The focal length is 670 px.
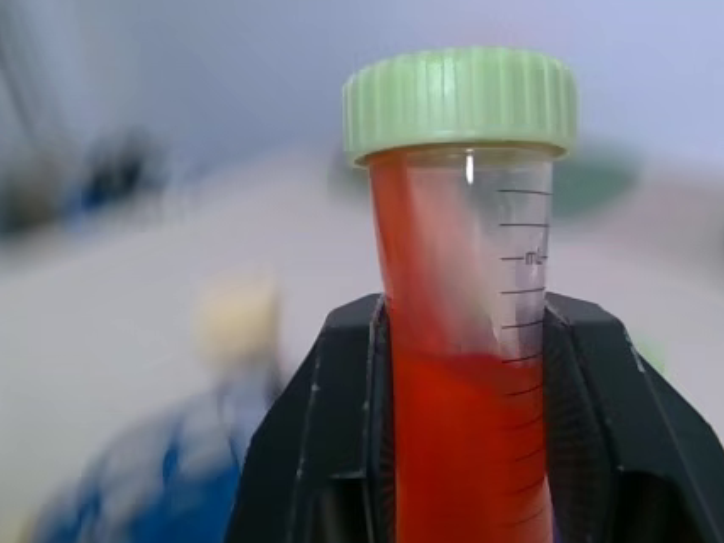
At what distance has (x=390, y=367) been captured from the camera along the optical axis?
9.0cm

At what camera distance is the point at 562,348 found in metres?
0.08

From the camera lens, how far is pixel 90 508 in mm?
275

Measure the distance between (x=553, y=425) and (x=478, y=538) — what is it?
2.1 centimetres

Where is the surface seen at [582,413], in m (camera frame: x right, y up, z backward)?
(0.024, -0.015, -0.070)

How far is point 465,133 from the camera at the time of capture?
0.08 meters

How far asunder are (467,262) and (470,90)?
21 mm

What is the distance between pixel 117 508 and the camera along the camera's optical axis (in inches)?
10.79

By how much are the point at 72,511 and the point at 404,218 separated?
249 millimetres

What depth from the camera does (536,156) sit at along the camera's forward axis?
85mm

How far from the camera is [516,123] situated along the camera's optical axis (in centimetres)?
7.9

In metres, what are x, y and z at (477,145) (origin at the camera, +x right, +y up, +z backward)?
(0.014, 0.015, -0.080)

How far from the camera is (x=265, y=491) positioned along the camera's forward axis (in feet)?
0.21

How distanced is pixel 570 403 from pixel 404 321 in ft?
0.08

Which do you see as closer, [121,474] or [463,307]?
[463,307]

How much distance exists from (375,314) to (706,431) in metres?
0.04

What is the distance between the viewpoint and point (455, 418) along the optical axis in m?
0.09

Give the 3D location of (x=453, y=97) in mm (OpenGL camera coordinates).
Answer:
(11, 20, -78)
